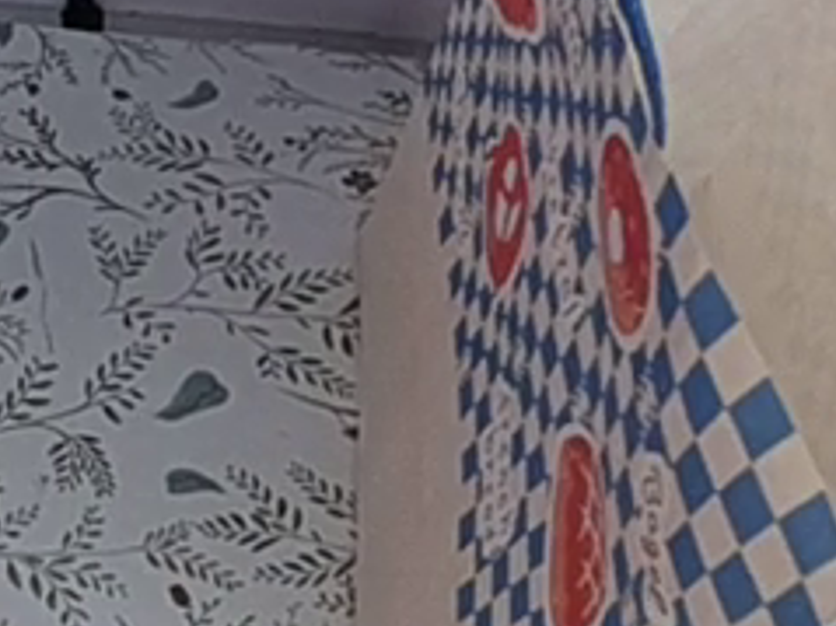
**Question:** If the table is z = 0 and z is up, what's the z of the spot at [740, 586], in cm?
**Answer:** 24.7

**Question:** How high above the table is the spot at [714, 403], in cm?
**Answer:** 25.6

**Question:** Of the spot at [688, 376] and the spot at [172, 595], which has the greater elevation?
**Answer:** spot at [688, 376]

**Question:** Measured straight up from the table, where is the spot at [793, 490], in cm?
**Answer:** 26.7

